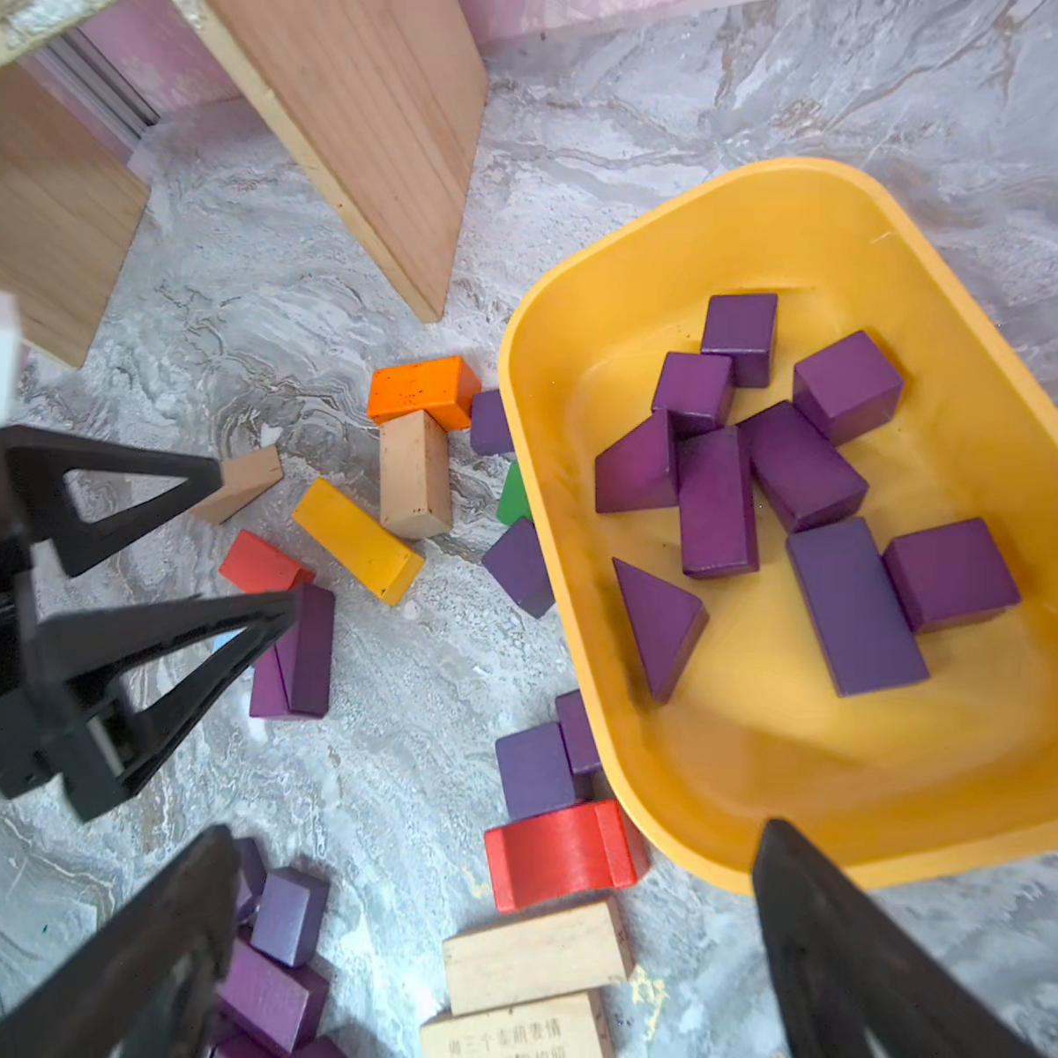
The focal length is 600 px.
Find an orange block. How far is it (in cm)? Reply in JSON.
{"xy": [435, 387], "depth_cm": 33.3}
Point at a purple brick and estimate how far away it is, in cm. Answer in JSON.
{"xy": [865, 633], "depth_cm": 22.3}
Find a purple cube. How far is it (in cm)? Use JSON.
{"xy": [947, 567], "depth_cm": 20.7}
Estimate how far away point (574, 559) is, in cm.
24.8
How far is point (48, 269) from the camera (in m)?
0.526
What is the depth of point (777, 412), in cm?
27.1
